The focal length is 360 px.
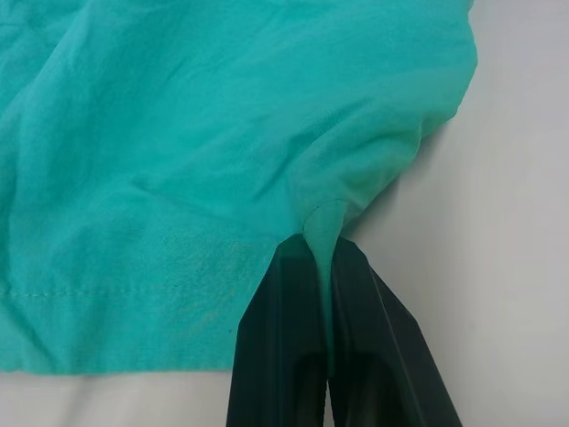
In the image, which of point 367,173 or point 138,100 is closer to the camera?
point 367,173

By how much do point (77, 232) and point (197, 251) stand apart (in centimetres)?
4.1

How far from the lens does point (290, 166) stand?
10.5cm

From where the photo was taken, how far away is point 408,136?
102 mm

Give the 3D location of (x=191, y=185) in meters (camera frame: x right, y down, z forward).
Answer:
(-0.030, -0.009, 0.117)

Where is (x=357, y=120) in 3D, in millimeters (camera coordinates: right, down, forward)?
(20, -26, 99)

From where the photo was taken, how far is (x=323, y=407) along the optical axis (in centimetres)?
6.4

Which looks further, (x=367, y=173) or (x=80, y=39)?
(x=80, y=39)

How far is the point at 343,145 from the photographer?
3.81 inches

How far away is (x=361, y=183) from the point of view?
95 mm

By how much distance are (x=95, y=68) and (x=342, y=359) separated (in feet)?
0.442

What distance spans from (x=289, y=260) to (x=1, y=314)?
0.322 ft

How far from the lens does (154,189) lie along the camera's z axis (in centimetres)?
11.9

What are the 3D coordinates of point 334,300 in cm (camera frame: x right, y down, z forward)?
(0.9, 1.6, 6.8)

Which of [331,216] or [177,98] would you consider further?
[177,98]

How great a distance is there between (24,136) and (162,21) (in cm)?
6.8

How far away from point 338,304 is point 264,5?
12.9cm

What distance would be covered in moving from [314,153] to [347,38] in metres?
0.053

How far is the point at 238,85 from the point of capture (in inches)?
5.34

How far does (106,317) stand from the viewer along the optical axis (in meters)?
0.106

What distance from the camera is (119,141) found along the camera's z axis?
131 millimetres
